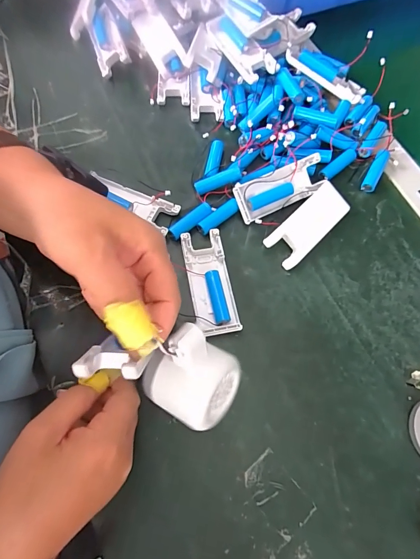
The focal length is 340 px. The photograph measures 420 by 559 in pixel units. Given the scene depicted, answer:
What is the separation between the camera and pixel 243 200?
343 millimetres

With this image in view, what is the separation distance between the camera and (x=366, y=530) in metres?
0.26

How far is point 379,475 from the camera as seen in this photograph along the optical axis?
0.900 feet

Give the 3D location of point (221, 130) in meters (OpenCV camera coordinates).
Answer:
(0.013, -0.176, 0.396)

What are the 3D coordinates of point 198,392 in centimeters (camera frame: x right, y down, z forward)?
(-0.8, 8.1, 23.9)

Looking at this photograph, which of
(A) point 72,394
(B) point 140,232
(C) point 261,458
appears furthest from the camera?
(C) point 261,458

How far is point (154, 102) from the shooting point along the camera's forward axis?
1.345 ft

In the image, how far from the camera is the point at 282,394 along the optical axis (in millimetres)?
293

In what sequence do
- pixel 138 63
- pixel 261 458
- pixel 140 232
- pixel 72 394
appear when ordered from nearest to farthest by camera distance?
pixel 140 232 < pixel 72 394 < pixel 261 458 < pixel 138 63

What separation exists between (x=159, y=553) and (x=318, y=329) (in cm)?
22.0

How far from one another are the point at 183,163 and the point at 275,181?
0.11 m

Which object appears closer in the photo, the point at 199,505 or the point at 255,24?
the point at 199,505

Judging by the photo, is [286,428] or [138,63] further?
[138,63]

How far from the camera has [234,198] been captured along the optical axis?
351 mm

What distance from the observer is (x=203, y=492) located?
0.862 ft

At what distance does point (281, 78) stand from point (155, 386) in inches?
14.64

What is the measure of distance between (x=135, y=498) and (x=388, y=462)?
20.6 centimetres

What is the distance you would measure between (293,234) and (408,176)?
168mm

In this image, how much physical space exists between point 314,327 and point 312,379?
48 millimetres

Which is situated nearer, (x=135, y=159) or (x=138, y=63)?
(x=135, y=159)

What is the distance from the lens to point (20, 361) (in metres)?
0.26

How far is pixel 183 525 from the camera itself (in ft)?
0.83

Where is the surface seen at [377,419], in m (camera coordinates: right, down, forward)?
(0.144, 0.121, 0.289)
